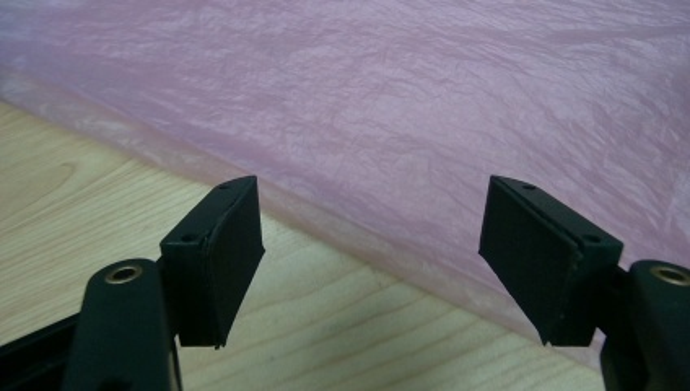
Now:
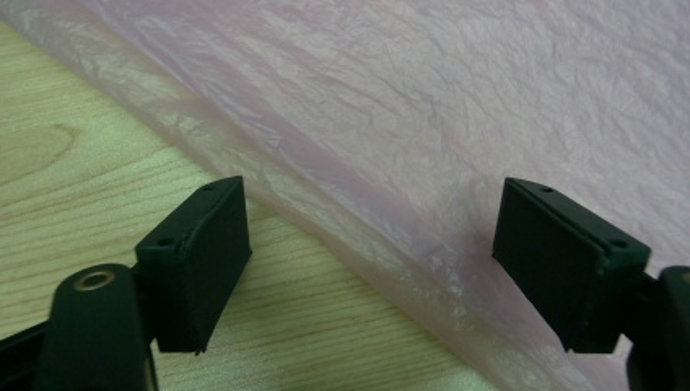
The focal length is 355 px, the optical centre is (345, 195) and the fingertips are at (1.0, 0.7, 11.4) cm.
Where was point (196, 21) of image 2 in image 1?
[134, 87]
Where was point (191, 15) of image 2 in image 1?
[131, 84]
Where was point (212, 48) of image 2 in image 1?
[144, 97]
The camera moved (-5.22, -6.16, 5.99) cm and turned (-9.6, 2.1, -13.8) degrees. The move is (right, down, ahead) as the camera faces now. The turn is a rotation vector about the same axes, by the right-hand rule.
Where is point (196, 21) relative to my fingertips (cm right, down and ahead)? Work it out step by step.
Match in image 1: (134, 87)
Lens distortion: small
Without the rotation = (134, 87) rotated by (9.6, -2.1, 13.8) degrees = (141, -41)
Parallax in y = -41 - 21 = -62 px
Pixels from centre = -41 - 195 = -236 px
Depth = (focal length × move down - pixels from centre × move ahead) / parallax = (355 × (-6.16) - (-236) × 5.99) / (-62) = (-2186.8 - (-1413.64)) / (-62) = -773.16 / (-62) = 12.5 cm
Right of the camera = (x - centre x) × depth / focal length = (196 - 345) × 12.5 / 355 = -5.2 cm
Down from the camera = (y - centre y) × depth / focal length = (21 - 195) × 12.5 / 355 = -6.1 cm
From the fingertips = (right, down, depth) - fingertips = (-5.2, -6.1, 12.5) - (1.0, 0.7, 11.4) = (-6.2, -6.8, 1.1) cm
Between the fingers? no
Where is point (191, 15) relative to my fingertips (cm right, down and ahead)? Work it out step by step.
Match in image 1: (131, 84)
Lens distortion: small
Without the rotation = (131, 84) rotated by (9.6, -2.1, 13.8) degrees = (138, -45)
Parallax in y = -45 - 15 = -60 px
Pixels from centre = -45 - 195 = -240 px
Depth = (focal length × move down - pixels from centre × move ahead) / parallax = (355 × (-6.16) - (-240) × 5.99) / (-60) = (-2186.8 - (-1437.6)) / (-60) = -749.2 / (-60) = 12.5 cm
Right of the camera = (x - centre x) × depth / focal length = (191 - 345) × 12.5 / 355 = -5.4 cm
Down from the camera = (y - centre y) × depth / focal length = (15 - 195) × 12.5 / 355 = -6.3 cm
From the fingertips = (right, down, depth) - fingertips = (-5.4, -6.3, 12.5) - (1.0, 0.7, 11.4) = (-6.4, -7.0, 1.1) cm
Between the fingers? no
